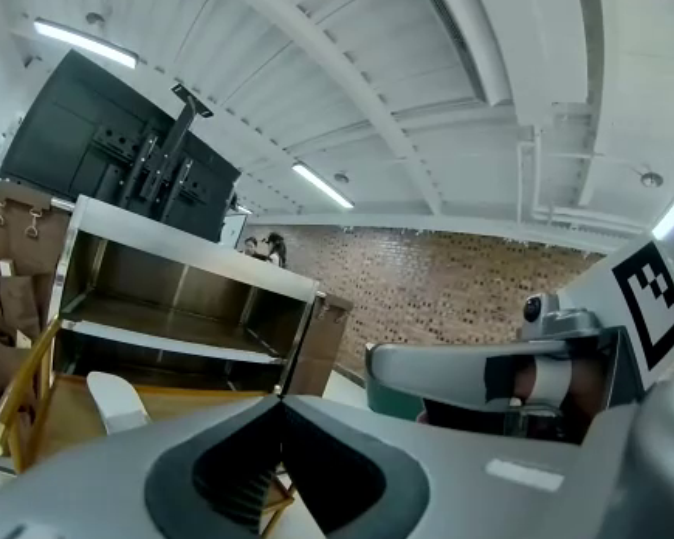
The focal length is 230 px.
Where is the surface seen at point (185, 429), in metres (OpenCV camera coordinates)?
(-0.050, 0.056, 0.058)

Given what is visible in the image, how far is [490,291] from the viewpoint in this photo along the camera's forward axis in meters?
2.856

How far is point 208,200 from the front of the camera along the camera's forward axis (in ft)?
3.825

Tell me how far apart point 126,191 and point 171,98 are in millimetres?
2723

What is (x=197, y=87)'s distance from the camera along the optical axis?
6.850ft

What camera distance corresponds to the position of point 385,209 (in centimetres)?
405.1

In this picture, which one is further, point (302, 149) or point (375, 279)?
point (375, 279)

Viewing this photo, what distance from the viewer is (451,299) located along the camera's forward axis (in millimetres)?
3073

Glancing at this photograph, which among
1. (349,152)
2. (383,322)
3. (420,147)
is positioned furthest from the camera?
(383,322)

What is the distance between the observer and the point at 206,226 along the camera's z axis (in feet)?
4.058

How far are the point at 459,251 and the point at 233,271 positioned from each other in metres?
3.302

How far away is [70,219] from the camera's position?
0.301 metres

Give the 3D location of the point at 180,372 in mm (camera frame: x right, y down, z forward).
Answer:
(-720, 491, 874)

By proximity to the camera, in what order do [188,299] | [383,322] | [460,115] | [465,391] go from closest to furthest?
[465,391], [188,299], [460,115], [383,322]

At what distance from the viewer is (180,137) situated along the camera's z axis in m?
0.875

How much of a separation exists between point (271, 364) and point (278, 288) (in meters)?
0.339

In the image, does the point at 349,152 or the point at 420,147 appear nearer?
the point at 420,147

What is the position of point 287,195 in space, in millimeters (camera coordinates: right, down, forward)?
(-1056, -1656, 5030)

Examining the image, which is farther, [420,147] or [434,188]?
[434,188]

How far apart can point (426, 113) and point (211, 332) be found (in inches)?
100.18

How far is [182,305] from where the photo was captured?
33.72 inches

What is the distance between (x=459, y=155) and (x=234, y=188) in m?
2.425

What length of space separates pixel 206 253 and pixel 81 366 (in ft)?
2.455
